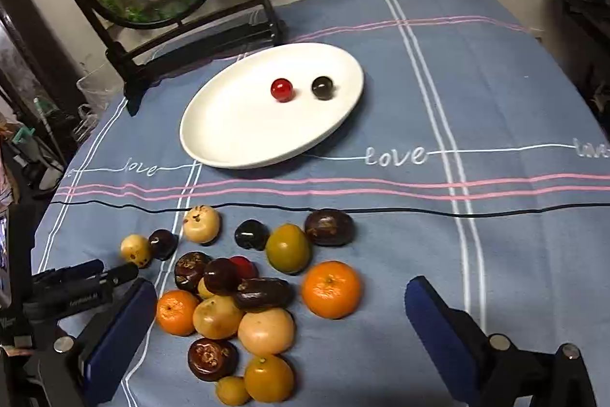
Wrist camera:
farther object (the orange seen at (330, 288) | the small red fruit seen at (280, 90)): small red fruit
width (the orange seen at (330, 288)) (inches): 1.8
sensor-to-blue tablecloth seen at (504, 266) distance (inches): 7.4
distance the small dark fruit seen at (324, 87) to the orange seen at (330, 288) (inches): 10.0
